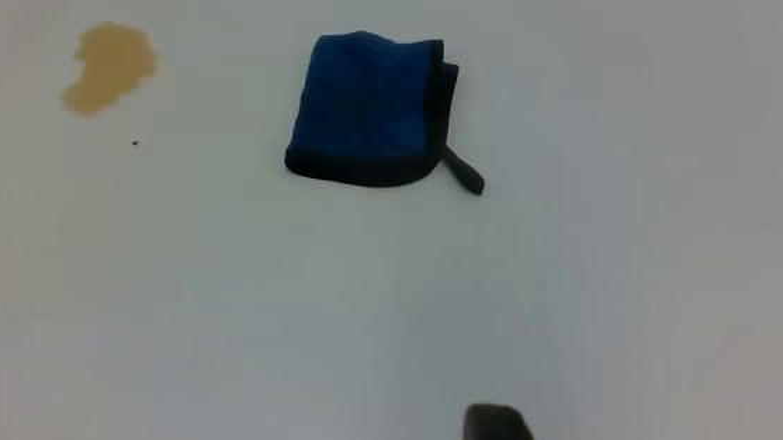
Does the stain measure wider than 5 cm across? Yes.
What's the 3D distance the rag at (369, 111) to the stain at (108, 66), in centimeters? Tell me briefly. It comes to 20.1 cm.
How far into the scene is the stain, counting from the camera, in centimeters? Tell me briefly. Approximately 63.6 cm.
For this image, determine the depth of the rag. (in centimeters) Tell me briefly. I'd estimate 58.5 cm.
